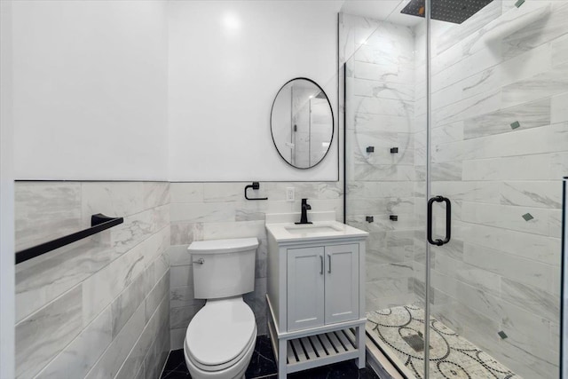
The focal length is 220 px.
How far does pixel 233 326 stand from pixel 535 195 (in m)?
1.74

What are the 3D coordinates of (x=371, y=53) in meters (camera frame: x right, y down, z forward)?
(0.72, -1.11, 1.81)

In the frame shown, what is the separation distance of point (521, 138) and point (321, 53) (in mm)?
1465

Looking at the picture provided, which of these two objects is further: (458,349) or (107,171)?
(458,349)

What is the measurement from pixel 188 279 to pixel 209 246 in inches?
14.3

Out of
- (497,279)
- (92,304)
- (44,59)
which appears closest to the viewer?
(44,59)

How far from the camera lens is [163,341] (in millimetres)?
1460

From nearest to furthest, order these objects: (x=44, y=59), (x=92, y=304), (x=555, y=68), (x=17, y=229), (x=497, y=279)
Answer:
(x=17, y=229) → (x=44, y=59) → (x=92, y=304) → (x=555, y=68) → (x=497, y=279)

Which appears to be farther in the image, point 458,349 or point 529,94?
point 458,349

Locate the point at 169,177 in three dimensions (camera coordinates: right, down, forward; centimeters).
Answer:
(-83, -9, 159)

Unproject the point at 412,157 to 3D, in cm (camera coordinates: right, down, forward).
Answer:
(94, -24, 162)

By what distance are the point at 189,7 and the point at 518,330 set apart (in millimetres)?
2949

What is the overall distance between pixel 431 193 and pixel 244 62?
161 cm

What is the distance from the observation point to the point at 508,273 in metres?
1.29

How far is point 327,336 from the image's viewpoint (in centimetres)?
153

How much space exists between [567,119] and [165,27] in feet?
7.74

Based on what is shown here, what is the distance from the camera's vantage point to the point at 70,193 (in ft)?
2.26

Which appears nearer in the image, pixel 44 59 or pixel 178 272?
pixel 44 59

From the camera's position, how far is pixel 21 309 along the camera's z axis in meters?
0.51

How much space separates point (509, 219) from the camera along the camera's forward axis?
1.28 metres

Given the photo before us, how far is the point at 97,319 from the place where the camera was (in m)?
0.78

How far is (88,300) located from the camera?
74 cm

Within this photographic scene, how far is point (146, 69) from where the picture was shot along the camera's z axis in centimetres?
124
